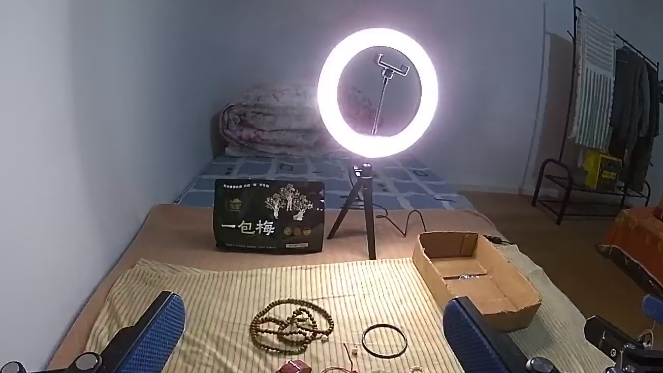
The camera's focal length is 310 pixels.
Measured across, the black snack bag at x=265, y=215 comes to 15.2 cm.
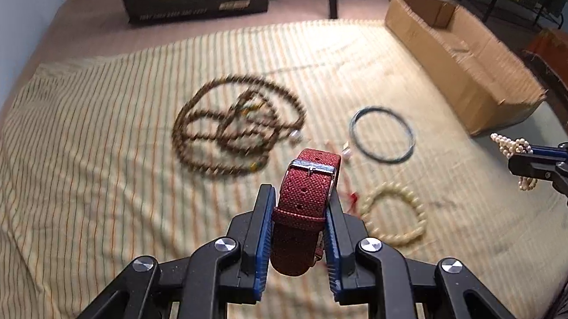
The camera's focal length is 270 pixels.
Measured across, the red fabric-strap watch comes to 1.9 cm.
